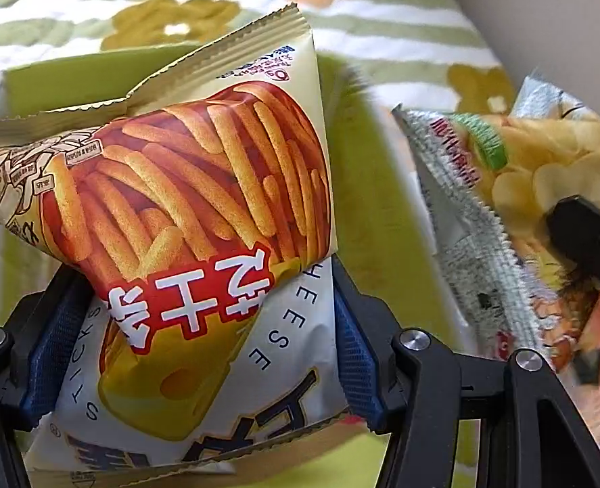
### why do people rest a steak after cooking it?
so it keeps its juices

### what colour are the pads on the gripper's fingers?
the pads are dark blue.

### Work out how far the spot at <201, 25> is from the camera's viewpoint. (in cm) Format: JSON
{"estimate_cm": 65.6}

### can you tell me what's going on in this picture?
a gripper is holding a bag of cheese sticks over a green container, with another snack bag off to the right.

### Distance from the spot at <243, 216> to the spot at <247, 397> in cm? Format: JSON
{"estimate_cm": 4.3}

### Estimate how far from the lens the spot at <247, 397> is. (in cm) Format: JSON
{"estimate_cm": 9.3}

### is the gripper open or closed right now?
closed around a snack bag

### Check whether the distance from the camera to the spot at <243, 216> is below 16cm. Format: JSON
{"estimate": true}

